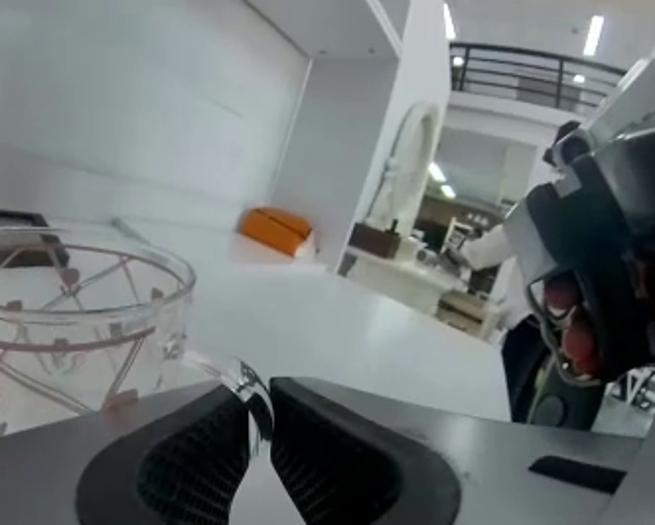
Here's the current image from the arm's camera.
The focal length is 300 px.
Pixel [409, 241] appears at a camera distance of 1.495 meters.
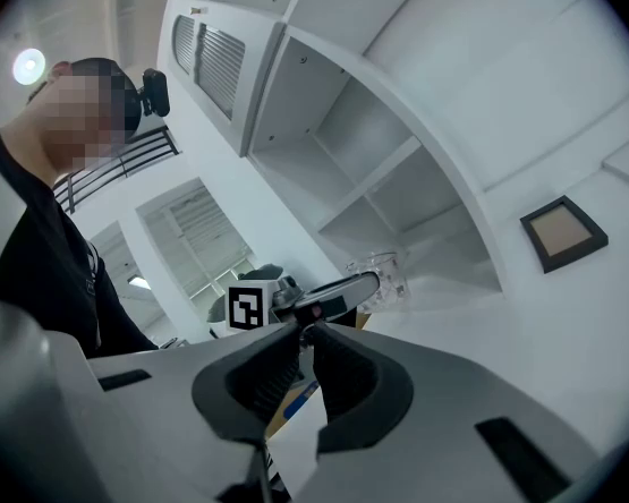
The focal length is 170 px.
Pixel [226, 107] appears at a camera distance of 0.299 meters.
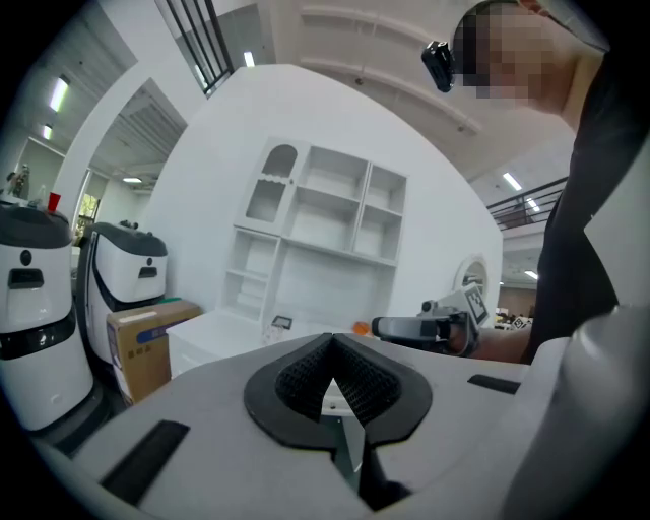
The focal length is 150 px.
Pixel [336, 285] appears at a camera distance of 1.078 meters.
